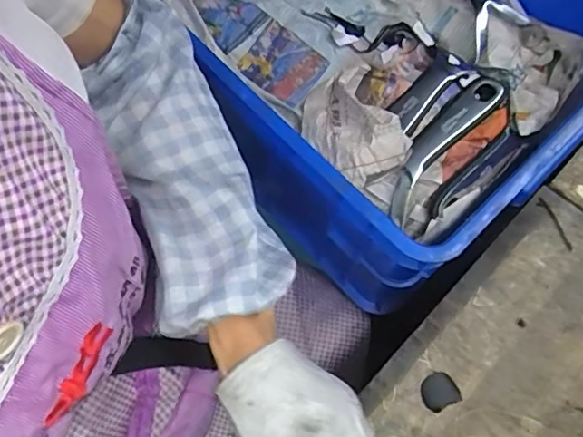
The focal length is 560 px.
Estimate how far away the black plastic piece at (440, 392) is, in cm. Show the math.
Edges: (428, 374), (446, 407)
True size ~ 2.7 cm
Size in pixels = sqrt((446 - 428)**2 + (407 - 374)**2) = 38 px
Distance from the camera = focal length * true size / size in pixels = 560 * 2.7 / 38 = 39.8 cm
